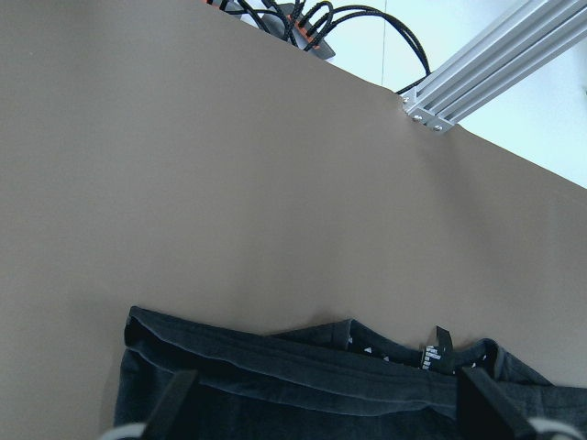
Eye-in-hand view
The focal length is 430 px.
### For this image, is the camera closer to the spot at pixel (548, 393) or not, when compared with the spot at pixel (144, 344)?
no

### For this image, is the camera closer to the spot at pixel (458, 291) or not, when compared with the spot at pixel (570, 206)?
yes

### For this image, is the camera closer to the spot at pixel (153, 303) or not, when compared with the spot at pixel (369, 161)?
yes

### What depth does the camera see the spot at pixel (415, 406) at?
~37.7 centimetres

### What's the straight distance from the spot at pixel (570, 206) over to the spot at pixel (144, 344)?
~60.5 centimetres

